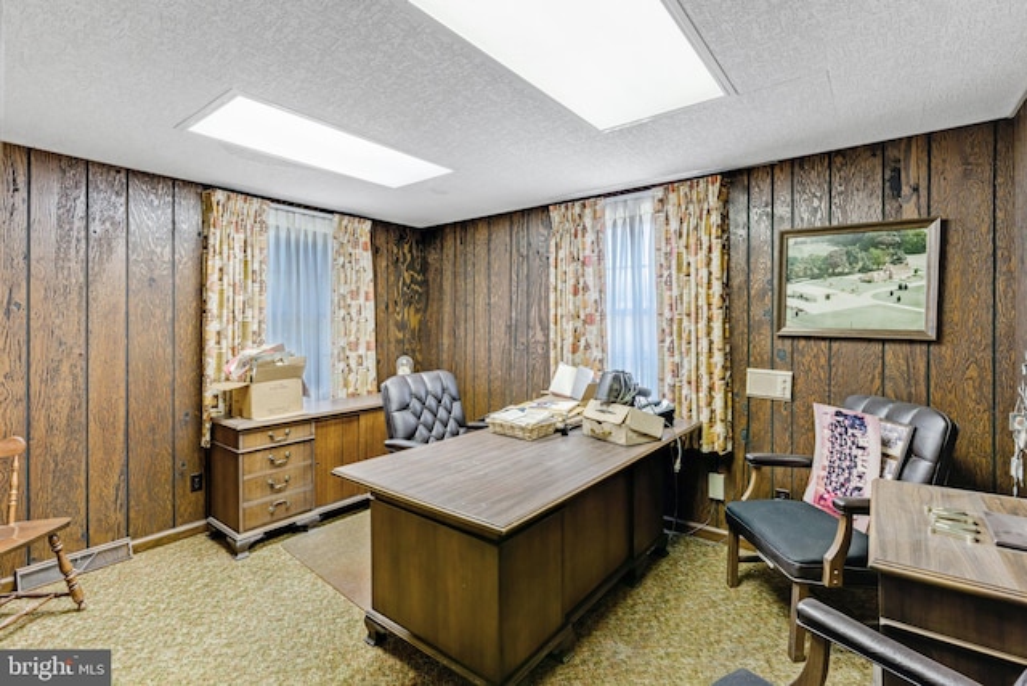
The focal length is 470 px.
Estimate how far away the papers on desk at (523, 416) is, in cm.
278.9
